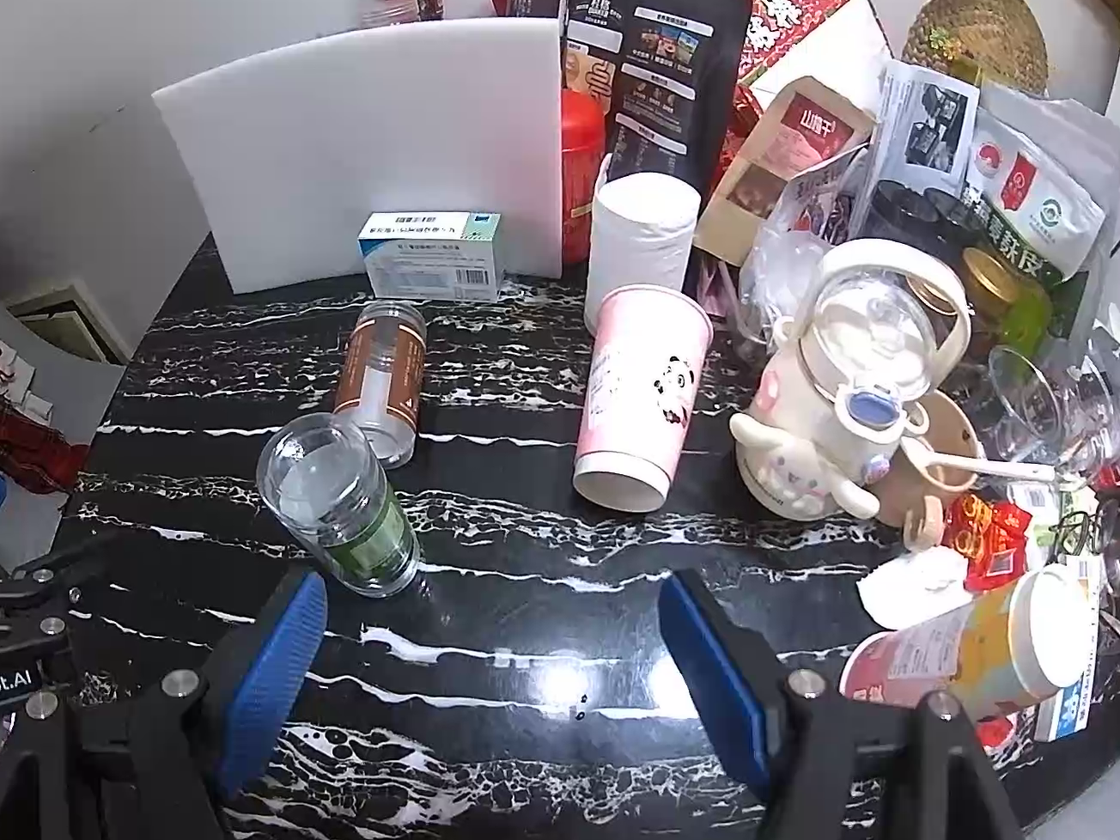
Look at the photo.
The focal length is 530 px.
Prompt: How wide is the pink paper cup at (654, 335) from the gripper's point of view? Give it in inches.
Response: 2.8 in.

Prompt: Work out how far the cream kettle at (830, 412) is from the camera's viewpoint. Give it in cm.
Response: 24.3 cm.

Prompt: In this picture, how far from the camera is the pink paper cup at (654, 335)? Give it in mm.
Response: 334 mm.

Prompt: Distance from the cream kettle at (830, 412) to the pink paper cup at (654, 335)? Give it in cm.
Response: 13.0 cm.

